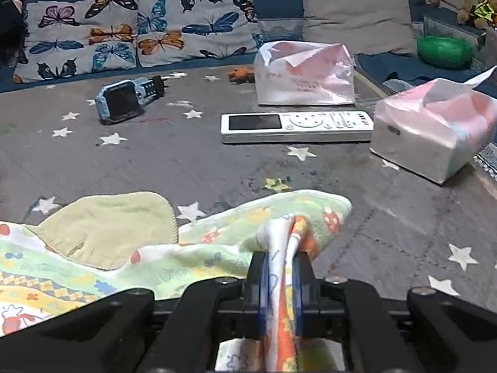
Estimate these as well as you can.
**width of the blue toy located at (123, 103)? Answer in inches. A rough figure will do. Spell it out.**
two inches

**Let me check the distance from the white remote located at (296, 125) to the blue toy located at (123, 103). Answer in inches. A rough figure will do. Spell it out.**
eight inches

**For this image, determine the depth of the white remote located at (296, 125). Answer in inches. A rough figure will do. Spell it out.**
sixteen inches

